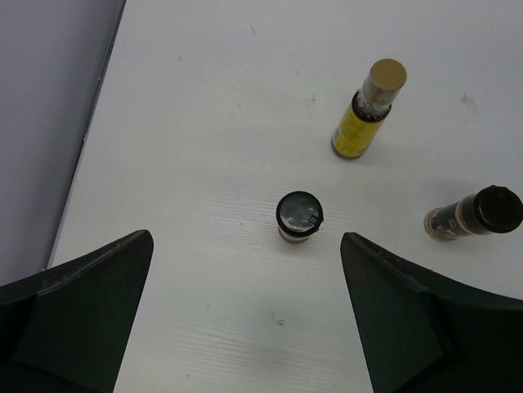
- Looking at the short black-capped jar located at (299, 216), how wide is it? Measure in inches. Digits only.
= 1.5
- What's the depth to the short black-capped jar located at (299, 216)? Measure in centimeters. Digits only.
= 27.3
